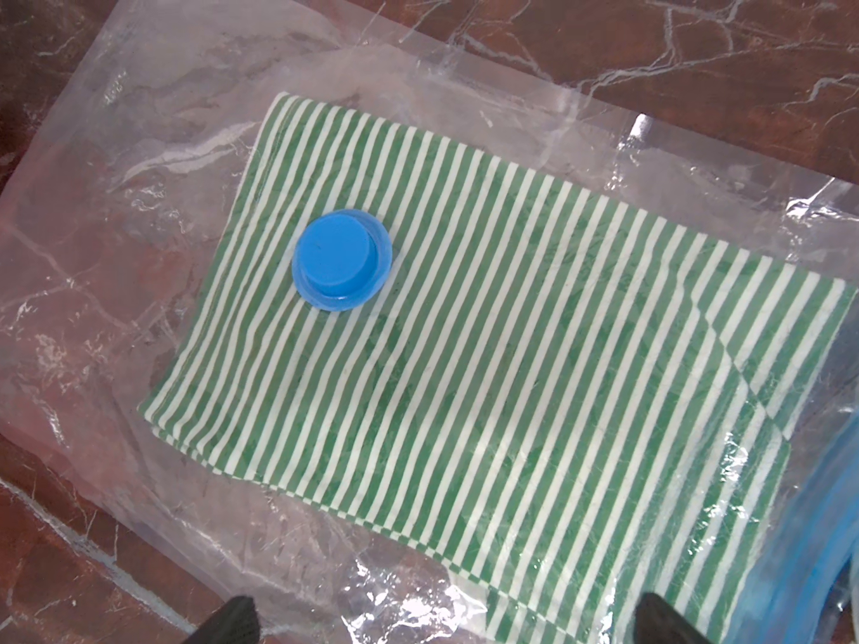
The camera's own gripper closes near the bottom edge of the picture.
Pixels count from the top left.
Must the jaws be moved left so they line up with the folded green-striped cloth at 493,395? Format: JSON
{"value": false}
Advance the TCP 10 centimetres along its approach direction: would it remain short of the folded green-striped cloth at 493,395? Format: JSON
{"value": true}
